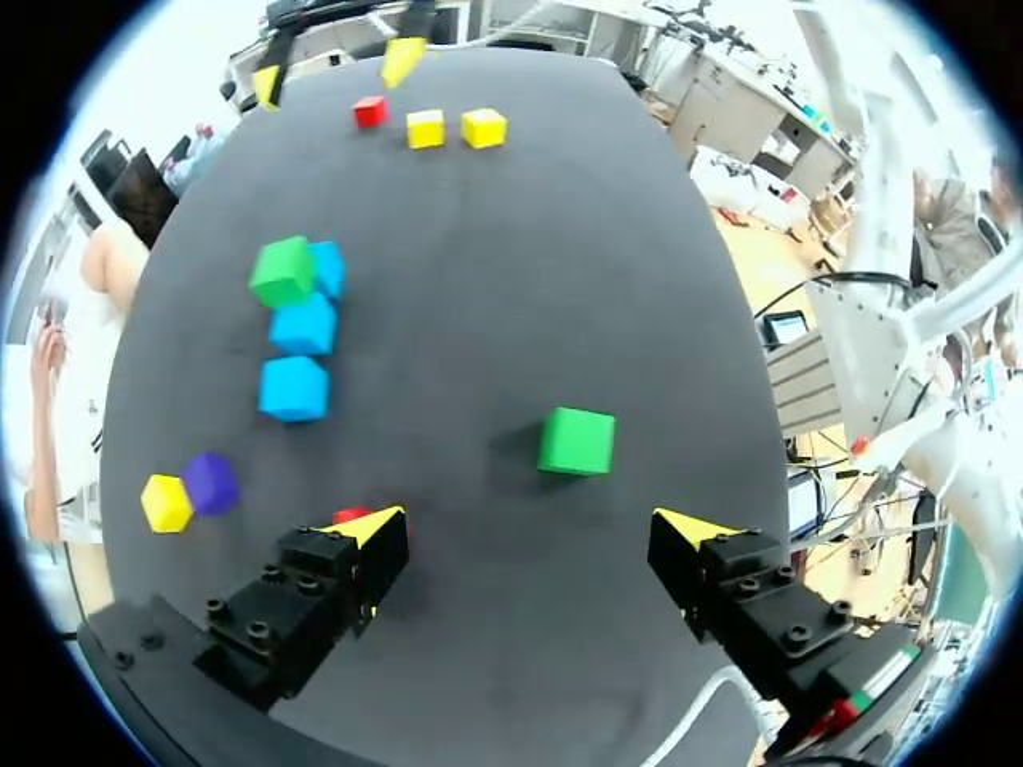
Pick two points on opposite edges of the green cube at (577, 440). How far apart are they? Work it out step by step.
Physical size ≈ 3.2 cm
Edges: (573, 474), (581, 410)
Apparent size = sqrt((581 - 573)^2 + (474 - 410)^2) = 64 px
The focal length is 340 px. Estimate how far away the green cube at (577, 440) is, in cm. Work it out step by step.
Depth = focal length * physical size / apparent size = 340 * 3.2 / 64 = 17.0 cm
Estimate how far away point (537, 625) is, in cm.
16.0
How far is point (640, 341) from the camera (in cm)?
22.3
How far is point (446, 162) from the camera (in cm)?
25.4
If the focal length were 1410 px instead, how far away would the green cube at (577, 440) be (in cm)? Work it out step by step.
Depth = focal length * physical size / apparent size = 1410 * 3.2 / 64 = 70.5 cm
